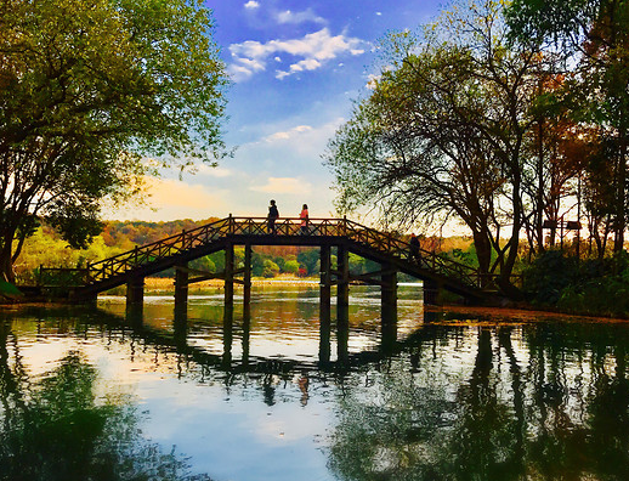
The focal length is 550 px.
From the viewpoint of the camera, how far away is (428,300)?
33030 mm

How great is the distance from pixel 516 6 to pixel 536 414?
70.6ft

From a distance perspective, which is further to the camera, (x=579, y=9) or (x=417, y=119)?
(x=417, y=119)

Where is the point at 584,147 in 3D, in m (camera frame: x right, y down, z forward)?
(13.96, -4.82, 29.26)

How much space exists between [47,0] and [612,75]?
68.0 feet

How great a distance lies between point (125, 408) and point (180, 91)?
18.1 meters

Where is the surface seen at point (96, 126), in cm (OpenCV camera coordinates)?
(-934, -487, 2310)

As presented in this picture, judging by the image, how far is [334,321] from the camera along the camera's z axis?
23.1m

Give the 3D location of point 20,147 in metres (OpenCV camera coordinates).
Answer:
(-13.75, -4.34, 24.98)

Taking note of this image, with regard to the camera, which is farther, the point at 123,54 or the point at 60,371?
the point at 123,54

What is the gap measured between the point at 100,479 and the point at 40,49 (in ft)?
62.0

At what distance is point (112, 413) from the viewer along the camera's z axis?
739 cm

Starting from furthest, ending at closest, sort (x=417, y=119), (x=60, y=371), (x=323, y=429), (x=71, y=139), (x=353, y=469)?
1. (x=417, y=119)
2. (x=71, y=139)
3. (x=60, y=371)
4. (x=323, y=429)
5. (x=353, y=469)

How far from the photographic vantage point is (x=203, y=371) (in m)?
10.8

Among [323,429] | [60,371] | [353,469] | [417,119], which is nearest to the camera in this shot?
[353,469]

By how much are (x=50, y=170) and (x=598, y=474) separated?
1129 inches

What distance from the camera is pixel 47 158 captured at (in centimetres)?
2882

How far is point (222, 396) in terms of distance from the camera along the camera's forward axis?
28.3 feet

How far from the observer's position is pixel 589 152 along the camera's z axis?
2887 centimetres

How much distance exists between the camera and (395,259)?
1193 inches

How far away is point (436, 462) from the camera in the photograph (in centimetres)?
584

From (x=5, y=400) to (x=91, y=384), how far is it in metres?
1.50

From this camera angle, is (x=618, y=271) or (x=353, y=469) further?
(x=618, y=271)
